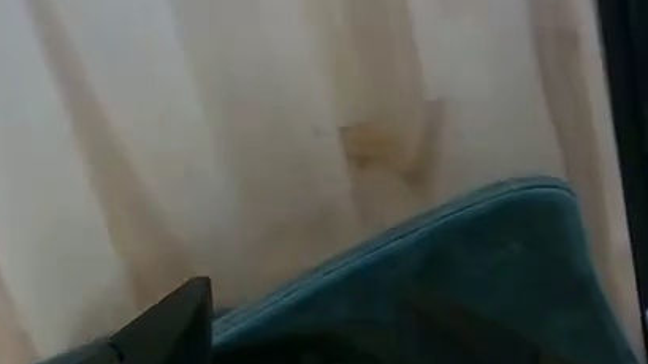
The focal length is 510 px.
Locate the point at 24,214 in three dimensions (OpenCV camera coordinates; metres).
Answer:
(-0.112, 0.012, 0.179)

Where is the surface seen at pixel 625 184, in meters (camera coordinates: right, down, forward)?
(0.116, 0.001, 0.213)

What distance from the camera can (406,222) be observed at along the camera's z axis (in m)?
0.202

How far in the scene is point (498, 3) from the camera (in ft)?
0.634

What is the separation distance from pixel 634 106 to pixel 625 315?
0.281ft

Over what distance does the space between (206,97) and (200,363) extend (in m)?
0.115

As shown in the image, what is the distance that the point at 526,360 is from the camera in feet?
0.240

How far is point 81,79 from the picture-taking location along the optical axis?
6.87 inches

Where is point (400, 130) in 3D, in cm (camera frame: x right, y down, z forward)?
(2.7, -1.9, 19.6)

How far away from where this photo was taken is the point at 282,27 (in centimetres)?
18.3

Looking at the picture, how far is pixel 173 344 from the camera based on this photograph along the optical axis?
0.071 m

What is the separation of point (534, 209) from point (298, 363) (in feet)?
0.317

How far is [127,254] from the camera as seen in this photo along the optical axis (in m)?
0.187

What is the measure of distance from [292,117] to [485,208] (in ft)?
0.239

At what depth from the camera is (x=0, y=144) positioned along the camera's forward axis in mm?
173

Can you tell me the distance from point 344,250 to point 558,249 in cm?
7.7

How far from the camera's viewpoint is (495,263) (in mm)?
190

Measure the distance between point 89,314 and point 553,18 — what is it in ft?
0.673
